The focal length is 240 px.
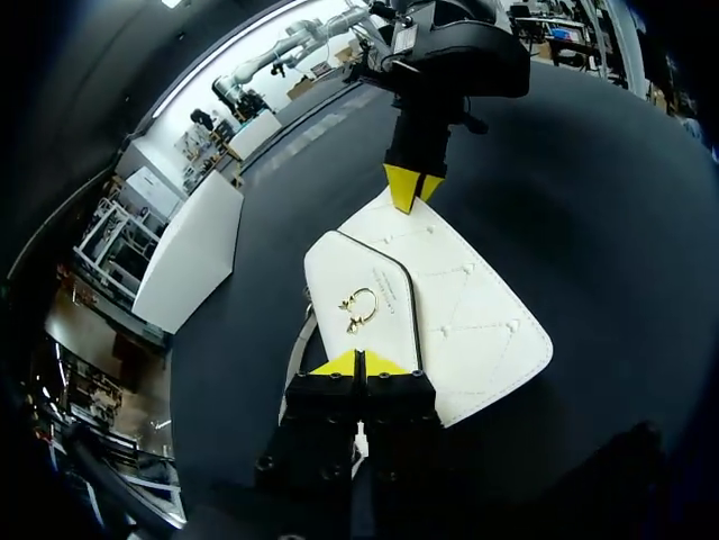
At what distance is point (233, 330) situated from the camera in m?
0.342

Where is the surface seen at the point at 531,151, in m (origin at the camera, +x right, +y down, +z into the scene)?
(0.235, -0.159, 0.231)

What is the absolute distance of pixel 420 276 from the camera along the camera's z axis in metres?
0.161

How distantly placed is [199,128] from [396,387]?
5.628m

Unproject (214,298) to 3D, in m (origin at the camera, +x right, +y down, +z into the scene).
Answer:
(-0.312, 0.065, 0.441)

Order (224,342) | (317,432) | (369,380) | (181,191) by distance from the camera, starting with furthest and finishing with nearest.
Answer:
(181,191) → (224,342) → (369,380) → (317,432)

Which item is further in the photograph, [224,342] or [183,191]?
[183,191]

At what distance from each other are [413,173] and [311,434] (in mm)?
189

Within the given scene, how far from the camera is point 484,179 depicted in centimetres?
25.0

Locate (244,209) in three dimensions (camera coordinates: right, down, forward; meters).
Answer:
(-0.342, -0.175, 0.637)

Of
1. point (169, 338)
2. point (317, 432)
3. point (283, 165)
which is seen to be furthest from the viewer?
point (283, 165)

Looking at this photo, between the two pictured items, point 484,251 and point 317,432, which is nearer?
point 317,432

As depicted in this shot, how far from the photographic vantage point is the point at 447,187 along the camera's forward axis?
0.899 feet

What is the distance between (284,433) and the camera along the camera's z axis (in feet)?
0.203

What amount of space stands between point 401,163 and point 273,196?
463 millimetres

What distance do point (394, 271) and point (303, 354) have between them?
0.149 m

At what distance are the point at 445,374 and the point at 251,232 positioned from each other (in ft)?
1.668

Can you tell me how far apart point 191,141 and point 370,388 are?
224.31 inches

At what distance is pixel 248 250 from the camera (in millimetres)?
460

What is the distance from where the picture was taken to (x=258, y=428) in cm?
21.9

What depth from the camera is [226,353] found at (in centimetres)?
32.1

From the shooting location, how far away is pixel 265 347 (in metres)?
0.284

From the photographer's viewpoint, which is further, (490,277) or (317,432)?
(490,277)
